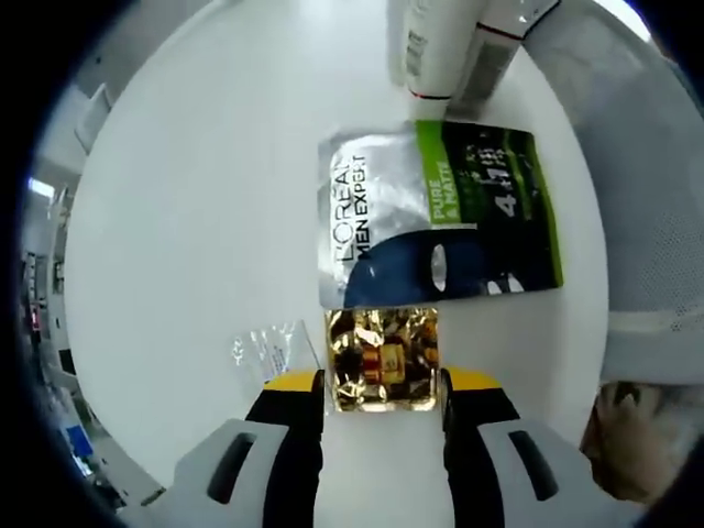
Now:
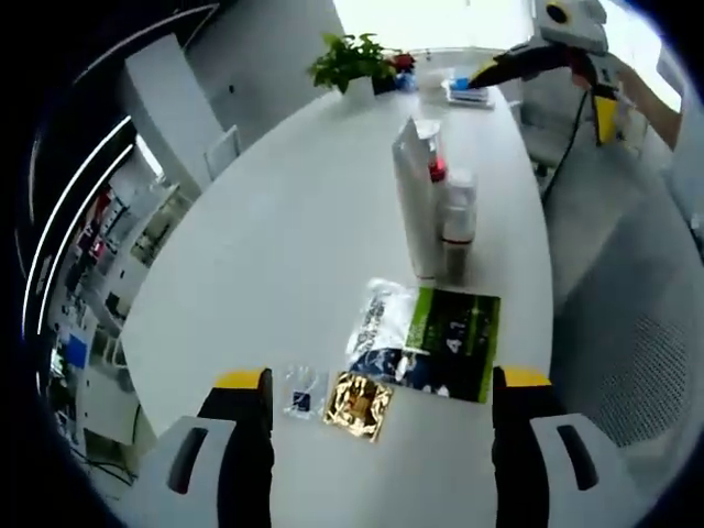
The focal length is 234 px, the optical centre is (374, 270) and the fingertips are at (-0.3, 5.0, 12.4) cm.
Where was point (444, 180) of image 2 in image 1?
out of view
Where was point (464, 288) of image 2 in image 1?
[480, 119]
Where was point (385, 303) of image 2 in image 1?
[362, 158]
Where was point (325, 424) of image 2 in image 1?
[342, 413]
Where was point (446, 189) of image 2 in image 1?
out of view
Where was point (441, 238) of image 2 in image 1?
[479, 23]
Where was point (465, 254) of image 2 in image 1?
[505, 59]
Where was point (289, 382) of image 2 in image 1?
[246, 368]
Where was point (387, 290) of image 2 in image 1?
[358, 139]
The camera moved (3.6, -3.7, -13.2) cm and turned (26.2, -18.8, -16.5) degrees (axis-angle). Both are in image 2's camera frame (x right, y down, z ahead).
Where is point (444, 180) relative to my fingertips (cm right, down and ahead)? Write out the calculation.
Same point in image 1: out of view, so can't triangulate
Depth: about 19.6 cm
Right of the camera: about 6.5 cm
Down from the camera: about -8.2 cm
From the fingertips = (right, down, depth) - fingertips = (6.5, -8.2, 19.6) - (-0.3, 5.0, 12.4) = (6.8, -13.2, 7.2) cm
Between the fingers? no
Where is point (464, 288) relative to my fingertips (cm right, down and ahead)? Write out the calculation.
Same point in image 1: (480, 119)
Lens distortion: too large to triangulate
Depth: about 25.8 cm
Right of the camera: about 10.6 cm
Down from the camera: about 2.1 cm
From the fingertips = (right, down, depth) - fingertips = (10.6, 2.1, 25.8) - (-0.3, 5.0, 12.4) = (10.9, -2.9, 13.4) cm
Between the fingers? no
